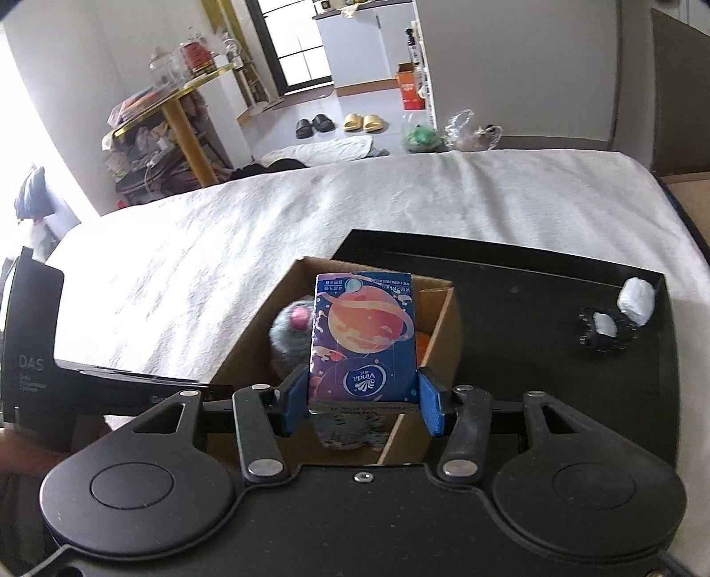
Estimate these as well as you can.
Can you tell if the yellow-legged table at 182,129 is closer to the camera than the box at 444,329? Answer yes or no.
No.
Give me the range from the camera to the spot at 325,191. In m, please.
About 0.557 metres.
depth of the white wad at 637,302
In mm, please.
About 248 millimetres.
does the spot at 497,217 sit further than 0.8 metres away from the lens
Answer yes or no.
No.
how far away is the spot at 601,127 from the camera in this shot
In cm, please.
About 109.7 centimetres.
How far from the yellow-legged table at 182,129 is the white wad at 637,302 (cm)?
About 130.0 centimetres.
